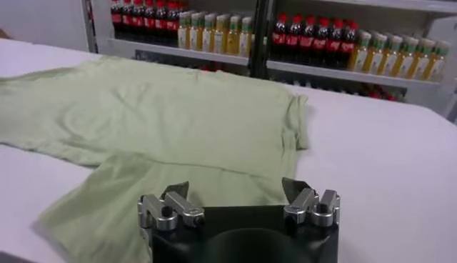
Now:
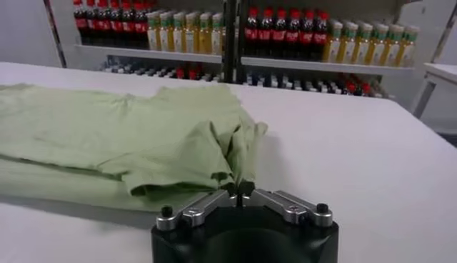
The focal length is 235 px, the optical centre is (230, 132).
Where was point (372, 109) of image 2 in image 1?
[405, 114]
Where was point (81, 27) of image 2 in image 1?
[115, 22]
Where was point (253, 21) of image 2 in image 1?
[282, 26]
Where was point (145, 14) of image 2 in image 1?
[177, 13]
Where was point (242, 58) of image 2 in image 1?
[268, 61]
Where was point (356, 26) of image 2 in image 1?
[385, 37]
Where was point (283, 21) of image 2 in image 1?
[311, 28]
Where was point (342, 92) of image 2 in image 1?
hidden
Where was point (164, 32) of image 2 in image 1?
[194, 31]
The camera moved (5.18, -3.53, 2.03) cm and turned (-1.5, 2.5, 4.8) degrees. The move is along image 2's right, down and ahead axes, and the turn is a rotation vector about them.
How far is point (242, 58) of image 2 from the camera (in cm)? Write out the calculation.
Same point in image 1: (268, 61)
Lens distortion: small
With the camera's turn undone = (268, 61) rotated by (1.5, -2.5, -4.8) degrees = (251, 52)
Disparity in x = 251 - 242 = 9 px, too small to triangulate
Depth: about 125.6 cm
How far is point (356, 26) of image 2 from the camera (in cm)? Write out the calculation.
Same point in image 1: (385, 37)
Lens distortion: small
With the camera's turn undone = (385, 37) rotated by (1.5, -2.5, -4.8) degrees = (364, 20)
Disparity in x = 364 - 356 = 8 px, too small to triangulate
Depth: about 116.1 cm
